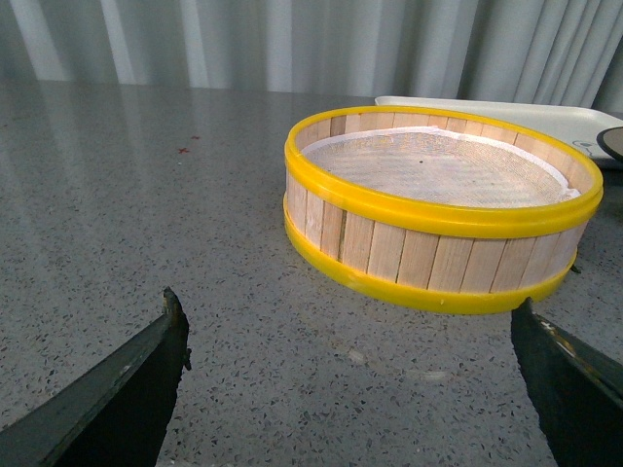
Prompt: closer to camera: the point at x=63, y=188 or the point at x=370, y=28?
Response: The point at x=63, y=188.

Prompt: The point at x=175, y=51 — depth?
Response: 70.7 cm.

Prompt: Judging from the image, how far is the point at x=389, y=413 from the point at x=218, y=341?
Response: 9.0 cm.

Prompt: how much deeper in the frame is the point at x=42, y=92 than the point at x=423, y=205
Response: 46.4 cm.

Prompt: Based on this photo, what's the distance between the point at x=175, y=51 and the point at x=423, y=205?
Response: 68.0 cm.

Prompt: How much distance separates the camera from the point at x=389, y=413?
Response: 16.7 cm.

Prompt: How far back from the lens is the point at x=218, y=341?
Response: 19.8 cm.

